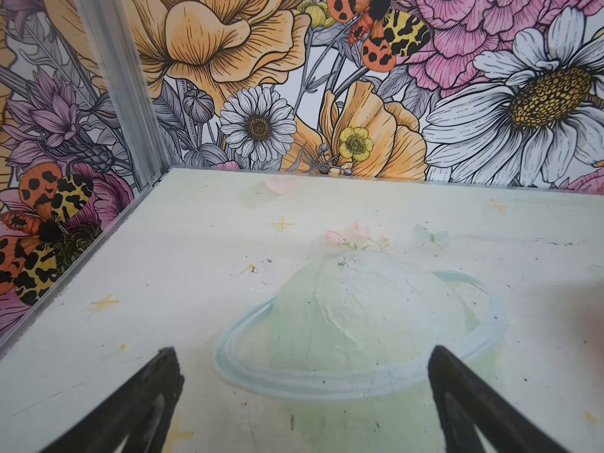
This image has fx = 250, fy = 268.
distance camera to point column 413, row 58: 0.361 m
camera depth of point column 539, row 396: 0.199 m
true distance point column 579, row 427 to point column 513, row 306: 0.096 m
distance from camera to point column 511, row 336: 0.235 m
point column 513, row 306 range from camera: 0.260 m
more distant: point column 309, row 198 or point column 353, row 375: Point column 309, row 198
